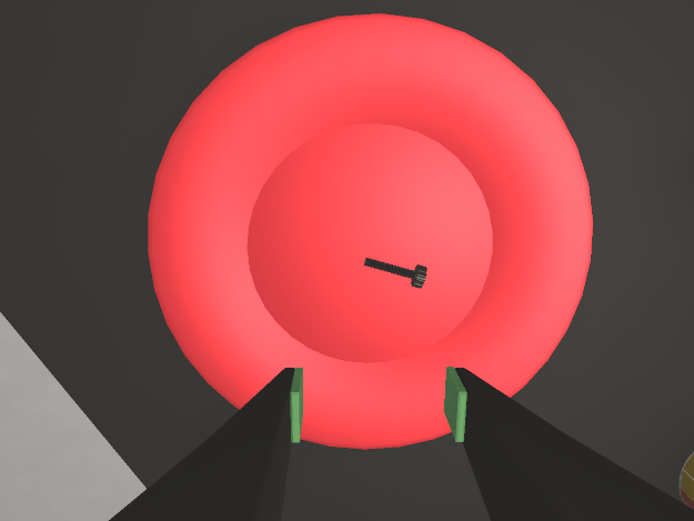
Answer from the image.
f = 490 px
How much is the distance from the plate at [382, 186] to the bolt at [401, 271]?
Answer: 2.1in
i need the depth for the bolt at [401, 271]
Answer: 12.1in
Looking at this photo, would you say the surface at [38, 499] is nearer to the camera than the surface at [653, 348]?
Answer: No
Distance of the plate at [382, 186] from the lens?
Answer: 11.9in
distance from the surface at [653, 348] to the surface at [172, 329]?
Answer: 12.6in
